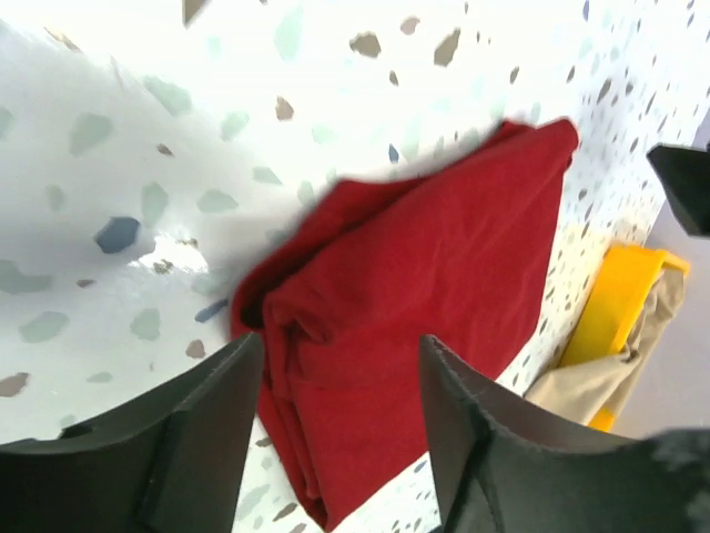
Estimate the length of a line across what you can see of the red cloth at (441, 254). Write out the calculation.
Physical span: about 27.3 cm
Edges: (268, 433), (570, 123)
Span in the image = sqrt((570 - 268)^2 + (433 - 123)^2) = 433 px
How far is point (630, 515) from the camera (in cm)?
3.9
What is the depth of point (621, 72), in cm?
39.0
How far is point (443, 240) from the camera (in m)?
0.23
